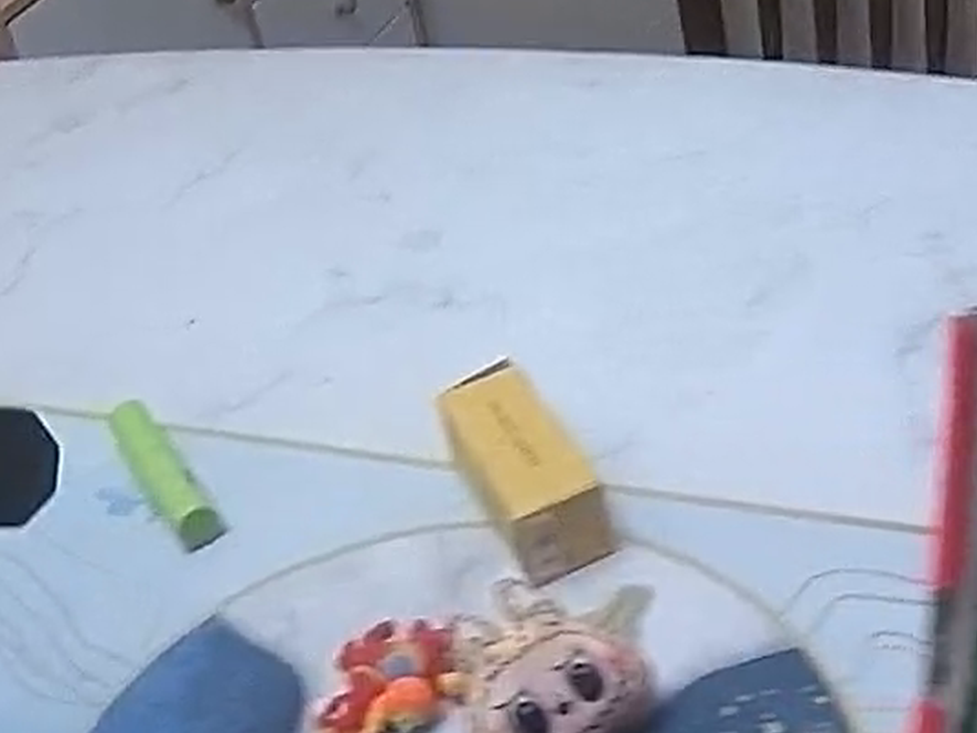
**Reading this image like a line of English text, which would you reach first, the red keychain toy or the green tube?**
the green tube

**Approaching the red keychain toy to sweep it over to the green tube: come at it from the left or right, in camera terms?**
right

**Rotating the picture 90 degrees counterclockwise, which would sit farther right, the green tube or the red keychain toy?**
the red keychain toy

